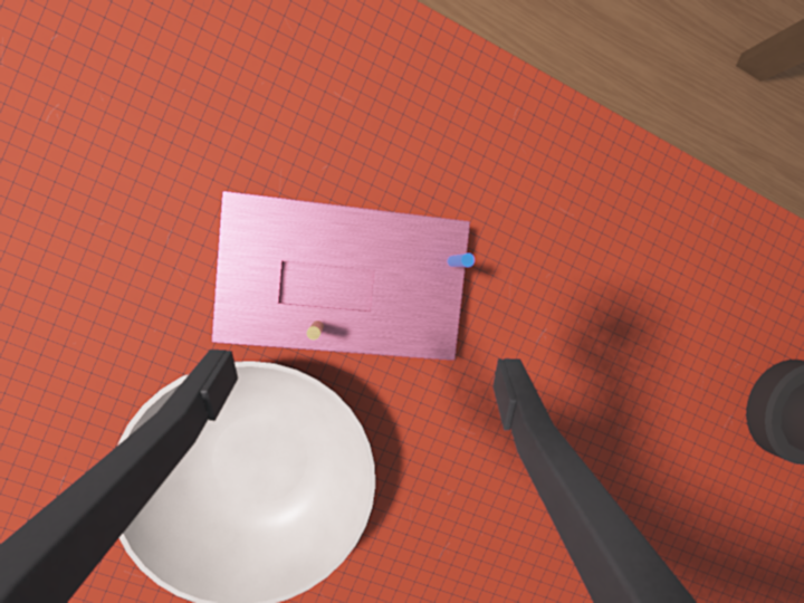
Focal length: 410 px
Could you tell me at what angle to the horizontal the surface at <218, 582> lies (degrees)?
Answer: ~60 degrees
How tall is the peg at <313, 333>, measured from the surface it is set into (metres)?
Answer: ~0.03 m
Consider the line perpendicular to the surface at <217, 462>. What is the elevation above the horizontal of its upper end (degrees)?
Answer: ~90 degrees
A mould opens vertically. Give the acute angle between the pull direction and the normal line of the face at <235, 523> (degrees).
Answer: ~32 degrees
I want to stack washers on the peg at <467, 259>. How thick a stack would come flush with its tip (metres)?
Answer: ~0.04 m
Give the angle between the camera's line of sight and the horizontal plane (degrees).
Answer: ~82 degrees
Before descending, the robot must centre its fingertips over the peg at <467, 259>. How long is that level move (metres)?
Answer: ~0.08 m
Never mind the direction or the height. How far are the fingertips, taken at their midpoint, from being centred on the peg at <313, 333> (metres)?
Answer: ~0.03 m
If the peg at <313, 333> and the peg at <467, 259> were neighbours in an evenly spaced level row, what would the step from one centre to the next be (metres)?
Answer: ~0.11 m
